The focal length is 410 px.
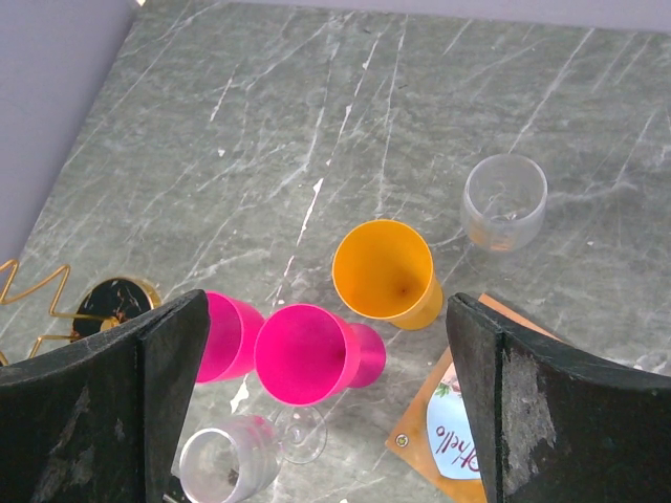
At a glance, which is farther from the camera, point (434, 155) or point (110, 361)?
point (434, 155)

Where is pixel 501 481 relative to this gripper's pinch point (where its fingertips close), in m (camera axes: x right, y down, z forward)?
(0.042, 0.041, -0.049)

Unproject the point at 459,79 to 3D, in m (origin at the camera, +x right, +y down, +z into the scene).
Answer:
(0.153, -0.223, 0.540)

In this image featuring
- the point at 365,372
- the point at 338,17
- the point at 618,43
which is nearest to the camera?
the point at 365,372

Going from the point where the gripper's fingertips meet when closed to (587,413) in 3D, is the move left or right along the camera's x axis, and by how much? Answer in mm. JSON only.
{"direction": "right", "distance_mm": 43}

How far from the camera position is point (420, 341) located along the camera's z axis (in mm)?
472

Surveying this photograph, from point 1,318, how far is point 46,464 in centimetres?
82.1

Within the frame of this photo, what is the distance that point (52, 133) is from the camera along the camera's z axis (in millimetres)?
747

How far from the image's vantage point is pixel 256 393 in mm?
517

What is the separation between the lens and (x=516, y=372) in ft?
0.306

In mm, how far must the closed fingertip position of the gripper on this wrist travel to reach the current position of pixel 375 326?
353

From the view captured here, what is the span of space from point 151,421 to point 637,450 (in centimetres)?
10.0

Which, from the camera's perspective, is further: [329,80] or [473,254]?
[329,80]

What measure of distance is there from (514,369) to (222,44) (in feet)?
2.435

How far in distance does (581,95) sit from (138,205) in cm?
64.4

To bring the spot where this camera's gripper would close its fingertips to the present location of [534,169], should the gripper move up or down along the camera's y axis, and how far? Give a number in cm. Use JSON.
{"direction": "up", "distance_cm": 7.9}

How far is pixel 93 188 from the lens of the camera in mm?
699

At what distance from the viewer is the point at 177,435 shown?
0.390ft

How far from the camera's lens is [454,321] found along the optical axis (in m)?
0.140

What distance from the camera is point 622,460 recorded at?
0.062m

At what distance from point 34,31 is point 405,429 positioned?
32.97 inches

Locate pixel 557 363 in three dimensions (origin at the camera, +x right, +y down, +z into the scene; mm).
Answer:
(42, 23, 81)

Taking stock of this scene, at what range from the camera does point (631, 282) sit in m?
0.423

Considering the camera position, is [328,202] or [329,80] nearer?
[328,202]

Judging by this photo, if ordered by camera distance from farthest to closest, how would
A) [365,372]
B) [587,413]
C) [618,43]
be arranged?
1. [618,43]
2. [365,372]
3. [587,413]

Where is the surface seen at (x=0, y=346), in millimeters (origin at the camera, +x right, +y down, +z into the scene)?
(-566, 161, 673)

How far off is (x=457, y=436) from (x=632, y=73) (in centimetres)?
45.8
